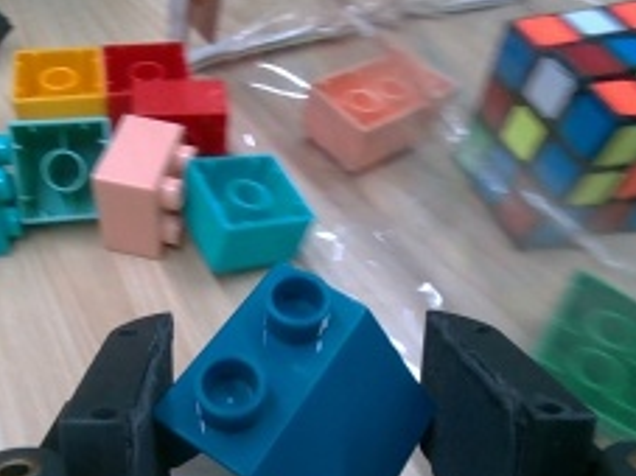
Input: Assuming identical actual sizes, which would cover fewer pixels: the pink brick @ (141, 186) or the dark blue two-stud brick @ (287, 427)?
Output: the pink brick
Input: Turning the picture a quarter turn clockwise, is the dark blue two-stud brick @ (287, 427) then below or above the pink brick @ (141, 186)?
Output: below
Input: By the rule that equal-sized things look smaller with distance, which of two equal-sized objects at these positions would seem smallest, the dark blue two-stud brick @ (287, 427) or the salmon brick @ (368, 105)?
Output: the salmon brick
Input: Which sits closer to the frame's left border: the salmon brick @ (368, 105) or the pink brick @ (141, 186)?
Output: the pink brick
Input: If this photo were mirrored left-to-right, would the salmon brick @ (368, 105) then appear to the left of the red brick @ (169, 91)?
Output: yes
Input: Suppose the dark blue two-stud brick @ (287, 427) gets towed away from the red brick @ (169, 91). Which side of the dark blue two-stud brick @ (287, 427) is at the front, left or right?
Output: right
